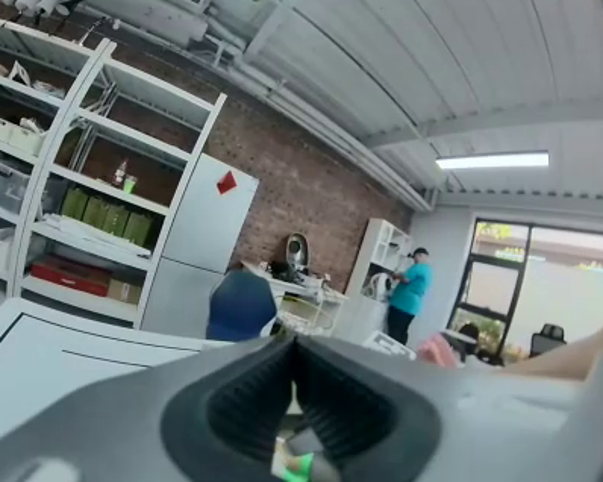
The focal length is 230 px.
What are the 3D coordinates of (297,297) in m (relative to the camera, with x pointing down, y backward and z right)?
(0.677, -2.681, -0.041)

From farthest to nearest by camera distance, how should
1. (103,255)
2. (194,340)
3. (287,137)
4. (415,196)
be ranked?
(415,196) → (287,137) → (103,255) → (194,340)

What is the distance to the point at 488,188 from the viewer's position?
3.073 metres

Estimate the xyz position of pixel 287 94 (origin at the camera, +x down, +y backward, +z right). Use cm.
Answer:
(-150.7, -208.0, -13.4)

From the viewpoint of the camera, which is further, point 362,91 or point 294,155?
point 294,155

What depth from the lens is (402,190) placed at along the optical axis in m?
3.485

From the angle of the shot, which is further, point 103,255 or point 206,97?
point 206,97

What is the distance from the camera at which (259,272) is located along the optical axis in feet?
7.449

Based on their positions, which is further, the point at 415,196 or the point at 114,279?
the point at 415,196

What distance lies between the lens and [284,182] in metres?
2.658

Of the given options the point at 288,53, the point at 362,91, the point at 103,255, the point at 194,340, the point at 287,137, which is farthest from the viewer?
the point at 287,137

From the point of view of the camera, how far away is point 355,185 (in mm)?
3303

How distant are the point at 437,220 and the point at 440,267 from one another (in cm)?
86.0

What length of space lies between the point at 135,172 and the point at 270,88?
5.195 feet

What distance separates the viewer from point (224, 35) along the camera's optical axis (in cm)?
156.4

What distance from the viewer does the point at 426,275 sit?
306.6 cm

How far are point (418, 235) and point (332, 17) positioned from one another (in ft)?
12.260

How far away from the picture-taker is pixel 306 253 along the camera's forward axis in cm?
281.8

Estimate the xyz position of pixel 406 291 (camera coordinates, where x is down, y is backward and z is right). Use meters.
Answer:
(0.738, -3.127, 1.509)

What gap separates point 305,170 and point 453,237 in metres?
2.842

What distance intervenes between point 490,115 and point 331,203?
2.119 m

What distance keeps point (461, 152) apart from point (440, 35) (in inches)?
67.66

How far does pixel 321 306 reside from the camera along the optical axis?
9.322 ft
